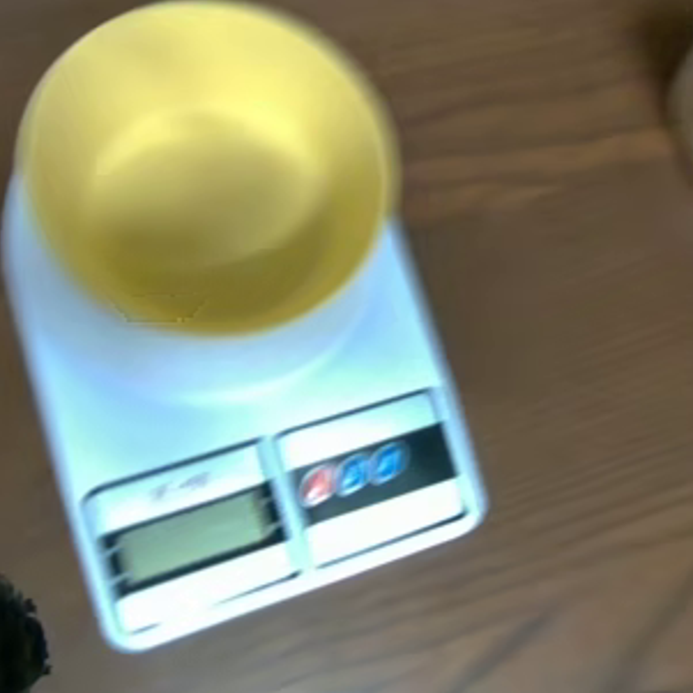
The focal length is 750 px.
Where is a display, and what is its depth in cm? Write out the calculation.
Location: (215, 530)
Endpoints: (119, 562), (270, 512)
Apparent span = √((270 - 119)² + (562 - 512)²) = 159 px
Physical span ≈ 5.7 cm
Depth = focal length · physical span / apparent span = 750 · 5.7 / 159 = 26.9 cm
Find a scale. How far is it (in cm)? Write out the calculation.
Location: (265, 470)
Endpoints: (43, 425), (426, 315)
Apparent span = √((426 - 43)² + (425 - 315)²) = 398 px
Physical span ≈ 15.4 cm
Depth = focal length · physical span / apparent span = 750 · 15.4 / 398 = 29.0 cm
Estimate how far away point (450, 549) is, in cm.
31.9
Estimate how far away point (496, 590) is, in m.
0.320
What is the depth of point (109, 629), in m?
0.271
